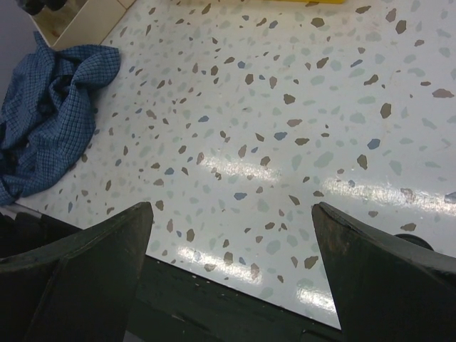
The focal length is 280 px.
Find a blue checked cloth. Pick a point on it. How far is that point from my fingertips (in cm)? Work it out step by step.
Where the fingertips would meet: at (231, 209), depth ≈ 14.9 cm
Blue checked cloth: at (46, 120), depth ≈ 55.3 cm
Forward = object depth - fingertip depth = 55.3 - 14.9 = 40.4 cm
Right of the fingertips ≈ -37.2 cm
Down from the fingertips ≈ -12.7 cm
Total distance = √(forward² + right² + down²) = √(40.4² + (-37.2)² + (-12.7)²) = 56.4 cm
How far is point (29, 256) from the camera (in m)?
0.078
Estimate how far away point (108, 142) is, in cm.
53.9
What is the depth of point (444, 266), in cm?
6.3
